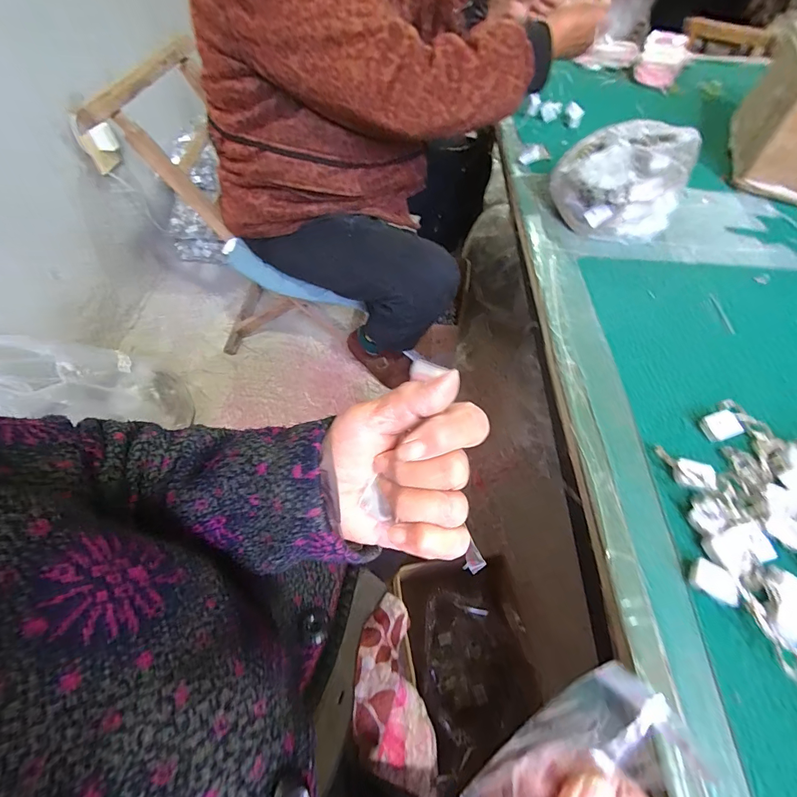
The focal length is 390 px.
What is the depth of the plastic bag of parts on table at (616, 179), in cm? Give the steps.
Edges: (549, 177), (689, 177)
Actual size ~ 18.3 cm
Size in pixels = 689 - 549 = 140 px
Depth = focal length * actual size / size in pixels = 390 * 18.3 / 140 = 51.0 cm
